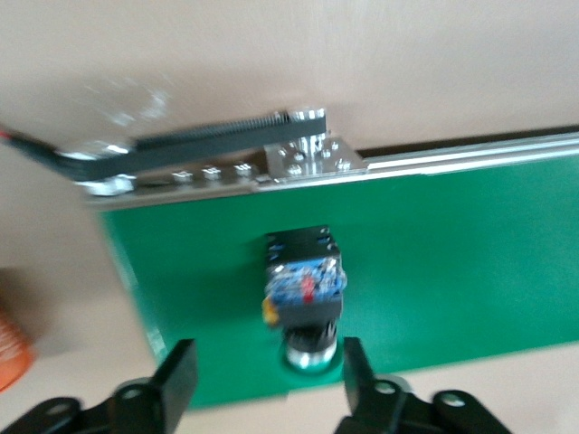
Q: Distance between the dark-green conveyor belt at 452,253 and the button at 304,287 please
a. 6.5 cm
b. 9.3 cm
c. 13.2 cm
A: b.
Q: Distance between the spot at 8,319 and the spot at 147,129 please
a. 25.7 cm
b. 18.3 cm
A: b.
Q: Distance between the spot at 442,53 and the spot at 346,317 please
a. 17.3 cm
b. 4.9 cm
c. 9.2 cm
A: a.
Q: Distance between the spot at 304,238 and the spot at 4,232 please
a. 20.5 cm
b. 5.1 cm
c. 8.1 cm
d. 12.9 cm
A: a.
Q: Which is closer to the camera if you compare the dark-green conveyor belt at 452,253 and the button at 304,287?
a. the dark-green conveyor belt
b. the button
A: b.
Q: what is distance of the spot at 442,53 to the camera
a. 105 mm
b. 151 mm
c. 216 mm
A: c.
